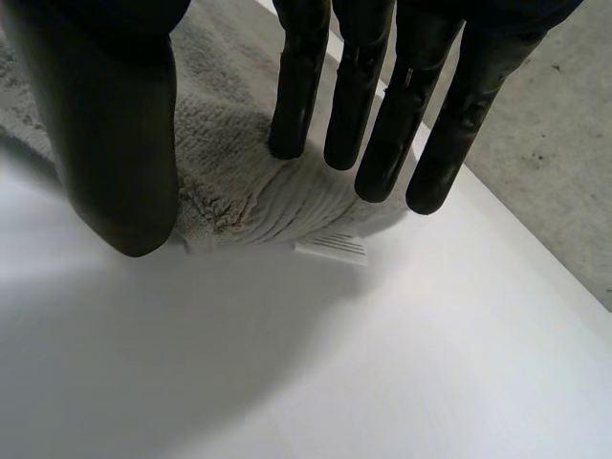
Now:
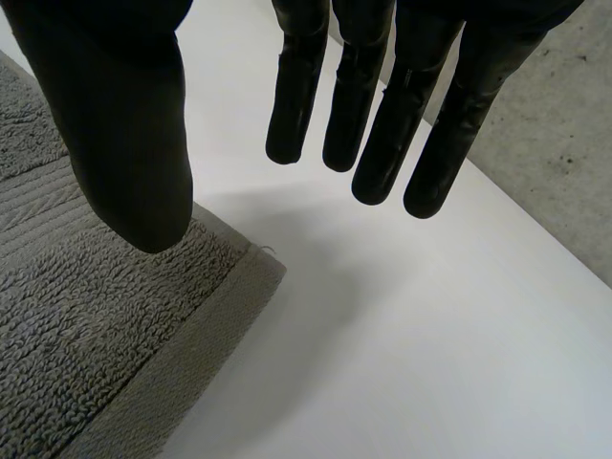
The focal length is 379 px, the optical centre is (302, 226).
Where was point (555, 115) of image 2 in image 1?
[530, 116]
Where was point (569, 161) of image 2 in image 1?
[540, 157]
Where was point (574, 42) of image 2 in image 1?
[550, 54]
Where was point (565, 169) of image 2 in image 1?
[536, 165]
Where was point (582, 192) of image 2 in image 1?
[550, 186]
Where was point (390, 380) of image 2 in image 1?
[406, 287]
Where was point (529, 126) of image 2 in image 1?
[508, 125]
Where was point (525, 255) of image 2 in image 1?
[501, 232]
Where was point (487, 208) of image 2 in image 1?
[469, 192]
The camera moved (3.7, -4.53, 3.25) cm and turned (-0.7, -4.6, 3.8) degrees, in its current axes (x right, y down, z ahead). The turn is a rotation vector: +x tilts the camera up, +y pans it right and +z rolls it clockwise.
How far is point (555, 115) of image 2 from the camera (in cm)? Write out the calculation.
Match in image 1: (530, 116)
Lens distortion: small
Without the rotation = (530, 116) rotated by (0.7, 4.6, -3.8) degrees = (566, 88)
Shift in y = 88 − 115 = -27 px
Pixels from centre = 88 − 226 = -138 px
Depth = (focal length × move down − pixels from centre × move ahead) ÷ shift = (379 × (-4.53) − (-138) × 3.25) ÷ (-27) = (-1716.87 − (-448.5)) ÷ (-27) = -1268.37 ÷ (-27) = 47.0 cm
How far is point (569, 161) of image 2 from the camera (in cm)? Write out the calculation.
Match in image 1: (540, 157)
Lens distortion: small
Without the rotation = (540, 157) rotated by (0.7, 4.6, -3.8) degrees = (580, 131)
Shift in y = 131 − 161 = -30 px
Pixels from centre = 131 − 226 = -95 px
Depth = (focal length × move down − pixels from centre × move ahead) ÷ shift = (379 × (-4.53) − (-95) × 3.25) ÷ (-30) = (-1716.87 − (-308.75)) ÷ (-30) = -1408.12 ÷ (-30) = 46.9 cm
